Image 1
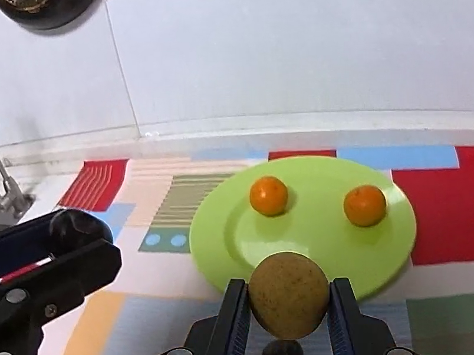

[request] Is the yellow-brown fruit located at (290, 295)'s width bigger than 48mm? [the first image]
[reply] no
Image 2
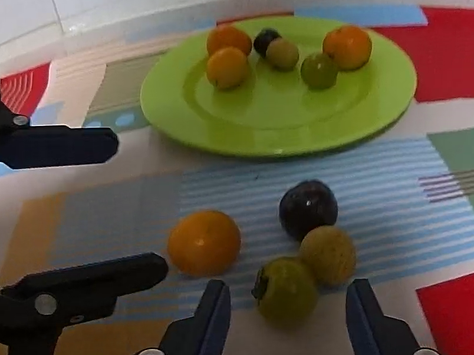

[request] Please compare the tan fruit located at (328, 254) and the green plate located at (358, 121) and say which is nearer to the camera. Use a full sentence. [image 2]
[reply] The nearer to the camera, of the tan fruit located at (328, 254) and the green plate located at (358, 121), is the tan fruit.
